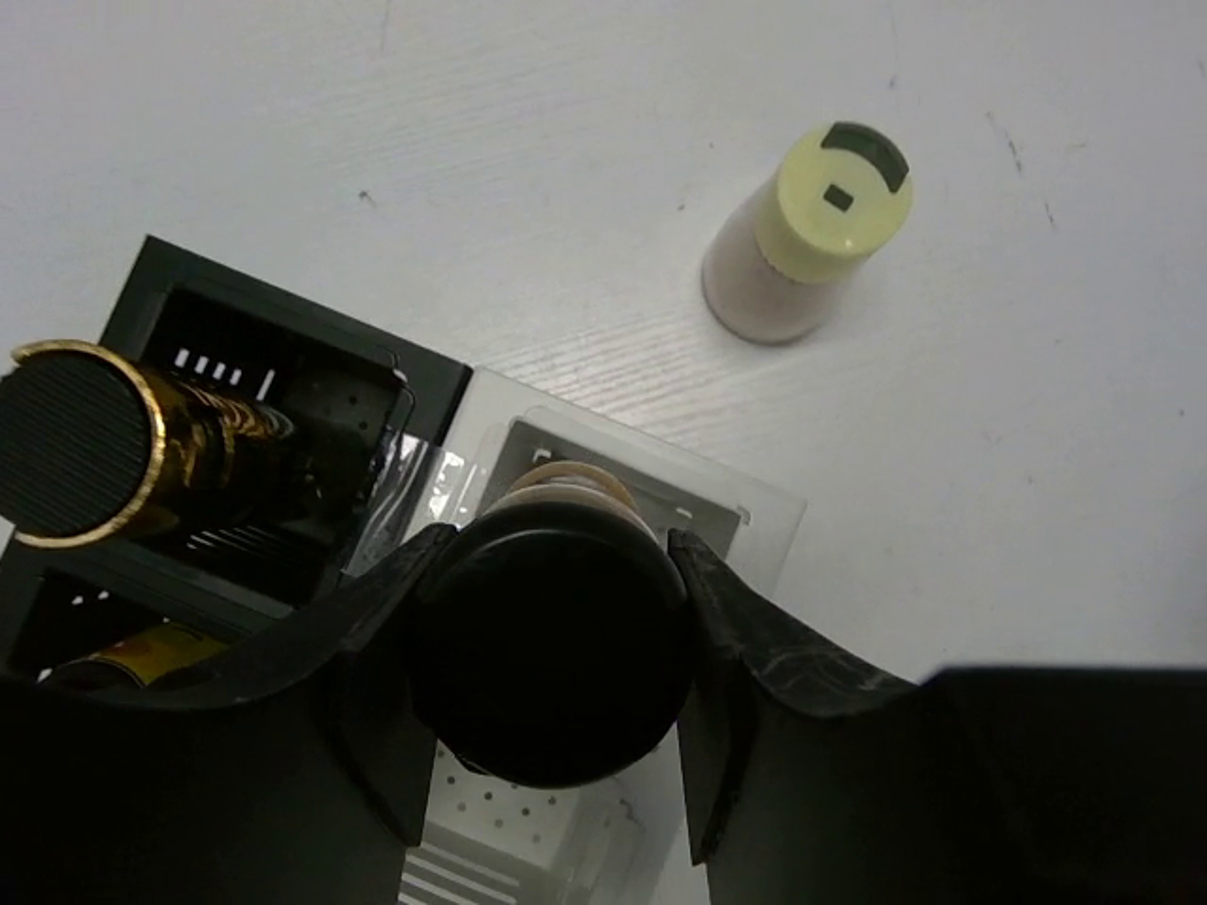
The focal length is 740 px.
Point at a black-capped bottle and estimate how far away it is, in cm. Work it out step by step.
Position in the image: (547, 651)
Endpoints: (442, 742), (661, 545)
Size in the image = √((661 - 442)² + (742 - 545)²) = 295 px
Real size ≈ 4.1 cm
Depth = focal length × real size / size in the image = 740 × 4.1 / 295 = 10.3 cm
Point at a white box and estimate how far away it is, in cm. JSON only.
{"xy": [759, 513], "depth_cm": 21.7}
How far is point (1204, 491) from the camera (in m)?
0.350
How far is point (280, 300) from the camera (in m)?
0.220
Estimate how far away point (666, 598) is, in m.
0.104
